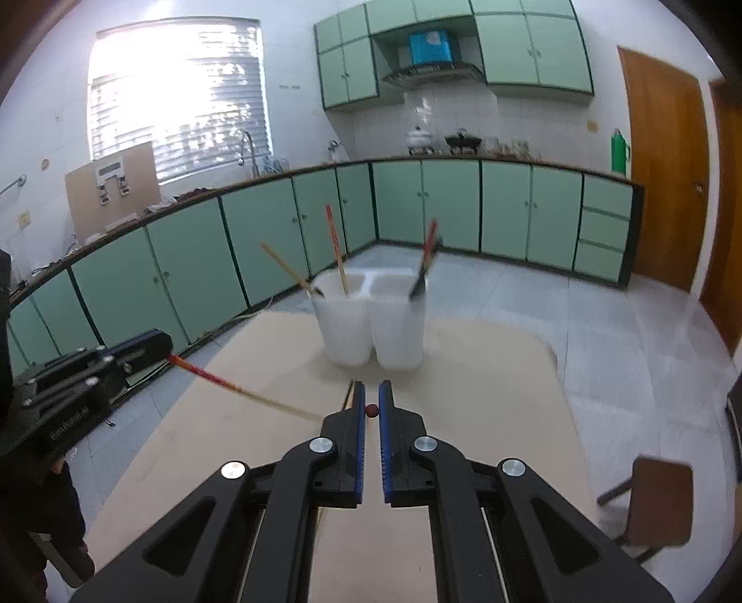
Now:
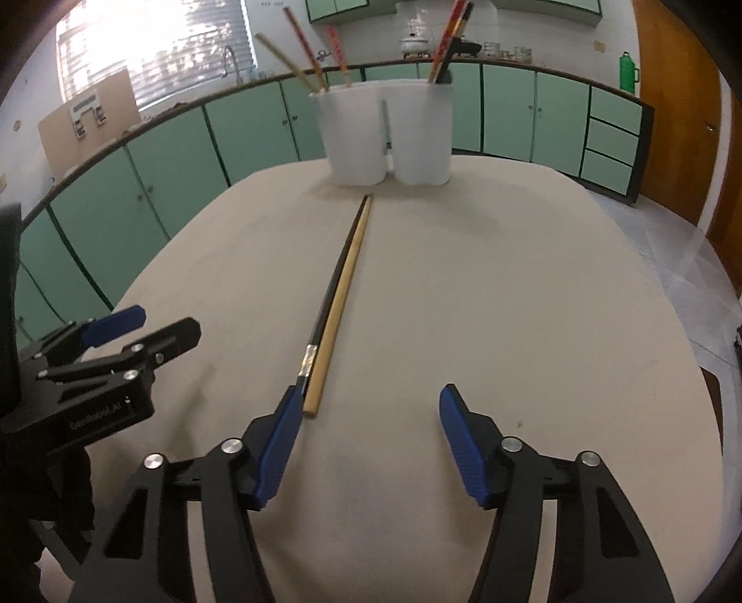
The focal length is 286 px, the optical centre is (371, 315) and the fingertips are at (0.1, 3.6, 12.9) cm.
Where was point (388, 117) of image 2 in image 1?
[371, 321]
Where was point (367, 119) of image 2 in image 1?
[354, 323]
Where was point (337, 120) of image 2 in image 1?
[329, 321]
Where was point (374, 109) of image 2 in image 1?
[361, 317]
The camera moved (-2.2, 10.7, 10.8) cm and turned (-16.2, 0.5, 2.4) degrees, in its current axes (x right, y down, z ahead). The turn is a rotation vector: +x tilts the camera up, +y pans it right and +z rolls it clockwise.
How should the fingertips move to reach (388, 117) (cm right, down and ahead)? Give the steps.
Same point in image 1: (371, 321)
Lens distortion: too large to triangulate
Estimated depth ≈ 23.7 cm
Right of the camera ≈ 1.7 cm
Down from the camera ≈ -20.1 cm
From the fingertips = (right, down, depth) - fingertips = (1.7, -20.1, 23.7) - (0.1, 3.6, 12.9) = (1.6, -23.7, 10.8) cm
If I closed now, would that point be between the fingertips? no
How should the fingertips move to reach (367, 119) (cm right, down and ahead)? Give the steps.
Same point in image 1: (354, 323)
Lens distortion: too large to triangulate
Estimated depth ≈ 24.1 cm
Right of the camera ≈ -0.4 cm
Down from the camera ≈ -20.0 cm
From the fingertips = (right, down, depth) - fingertips = (-0.4, -20.0, 24.1) - (0.1, 3.6, 12.9) = (-0.5, -23.6, 11.2) cm
If I closed now, would that point be between the fingertips? no
